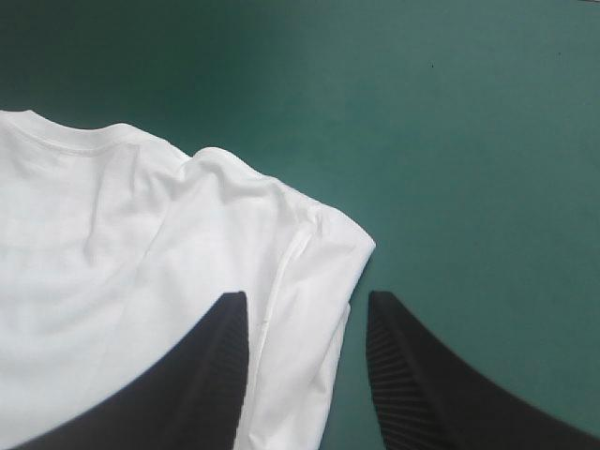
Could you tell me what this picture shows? A crumpled white cloth lies on a dark green surface, with two black gripper fingers reaching in from the bottom edge.
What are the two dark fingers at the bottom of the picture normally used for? They are normally used for gripping and picking things up.
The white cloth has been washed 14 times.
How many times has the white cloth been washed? 14 times
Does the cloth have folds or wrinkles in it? Yes, it does.
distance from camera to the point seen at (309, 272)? 35.4 cm
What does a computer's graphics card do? It produces the images that are shown on the computer's screen.
